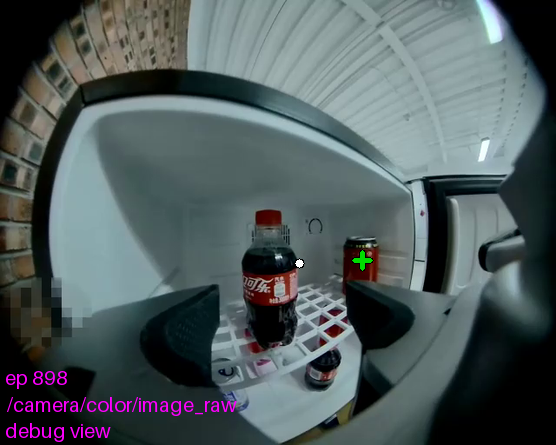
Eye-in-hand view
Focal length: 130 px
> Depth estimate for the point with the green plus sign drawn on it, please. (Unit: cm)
19.1 cm
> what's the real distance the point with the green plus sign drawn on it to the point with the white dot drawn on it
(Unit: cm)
14.2 cm
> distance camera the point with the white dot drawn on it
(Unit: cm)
29.7 cm
